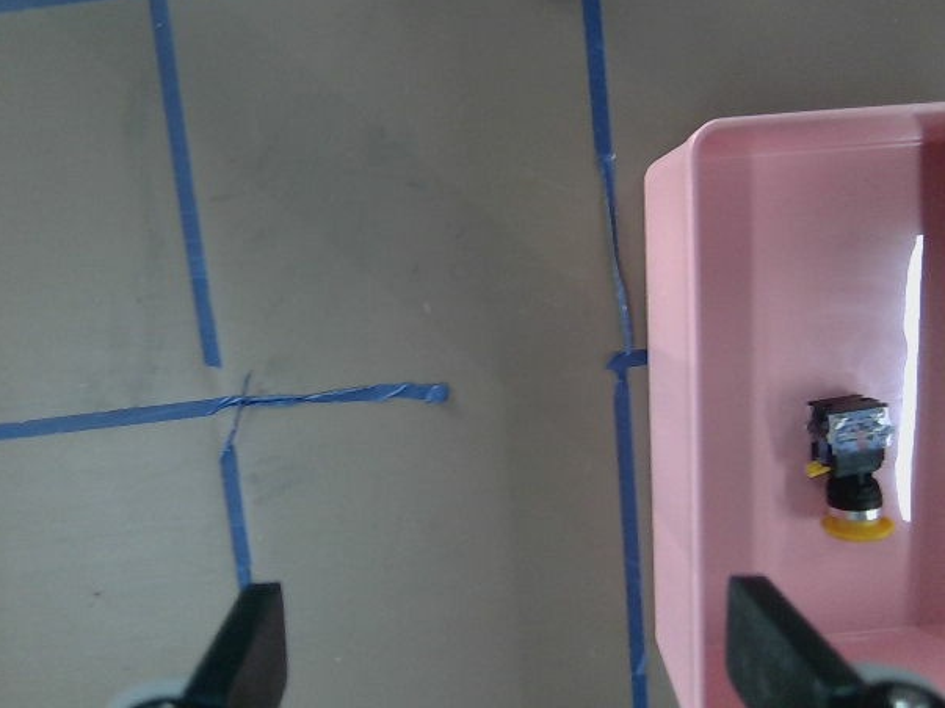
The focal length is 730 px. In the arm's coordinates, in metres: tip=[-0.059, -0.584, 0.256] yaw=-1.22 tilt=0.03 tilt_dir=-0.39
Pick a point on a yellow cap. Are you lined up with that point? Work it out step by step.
Yellow cap: pixel (859, 531)
Where the gripper would land: (462, 396)
Error right in the picture ~ 0.222 m
Error up in the picture ~ -0.078 m
Picture right, in the arm's axes = (cos(yaw), sin(yaw)) = (cos(-1.22), sin(-1.22)) = (0.344, -0.939)
Picture up, in the arm's axes = (-sin(yaw), cos(yaw)) = (0.939, 0.344)
Move = error right * picture right + error up * picture up = 0.222 * (0.344, -0.939) + (-0.078) * (0.939, 0.344) = (0.003, -0.235) m
Target = tip + move = (-0.059, -0.584) + (0.003, -0.235) = (-0.056, -0.819) m
Length of the move = sqrt(0.003**2 + (-0.235)**2) = 0.235 m
Lined up (within 0.02 m)? 0.235 >= 0.02, so no
